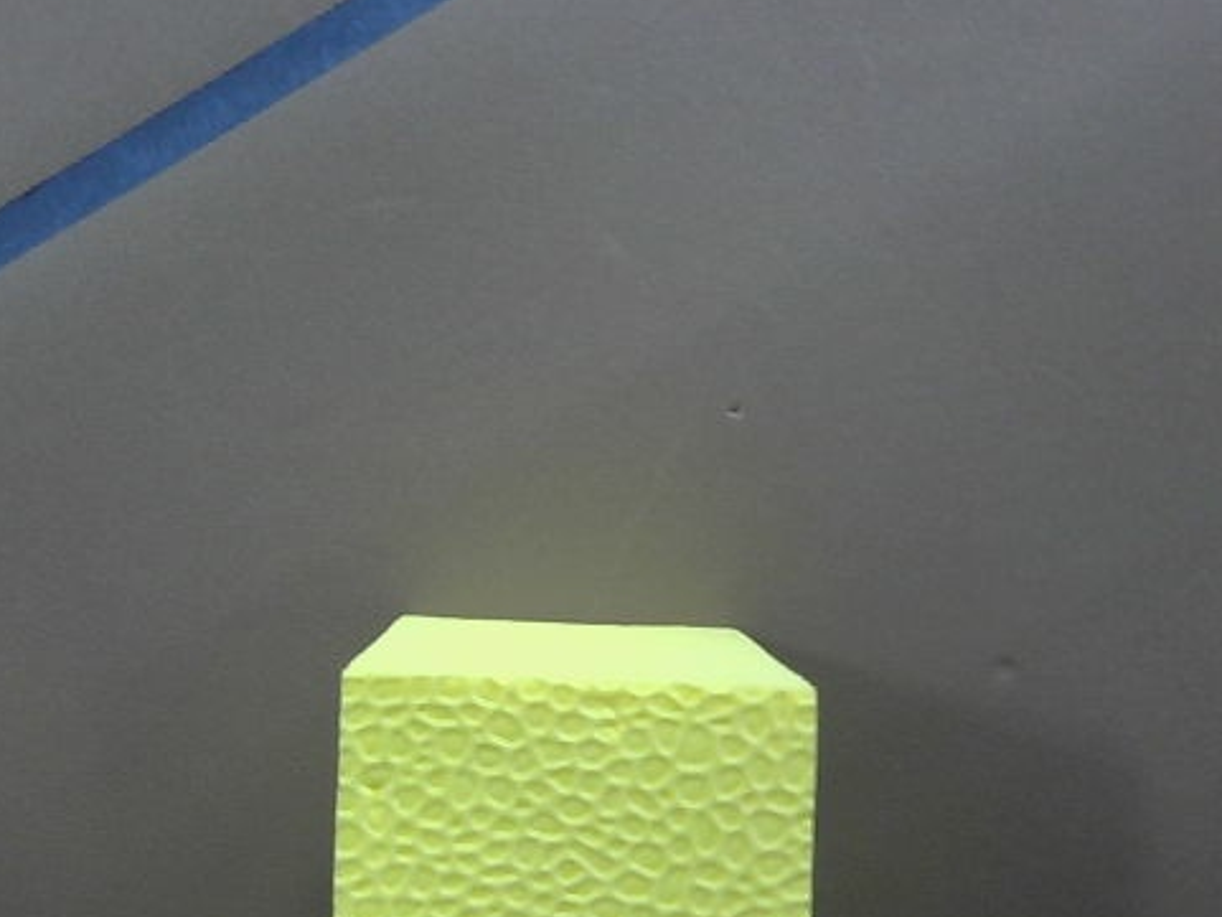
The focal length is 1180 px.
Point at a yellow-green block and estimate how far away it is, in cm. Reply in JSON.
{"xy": [577, 801], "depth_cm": 14.8}
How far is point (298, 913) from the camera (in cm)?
20.8
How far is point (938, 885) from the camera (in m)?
0.20
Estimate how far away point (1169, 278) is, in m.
0.21
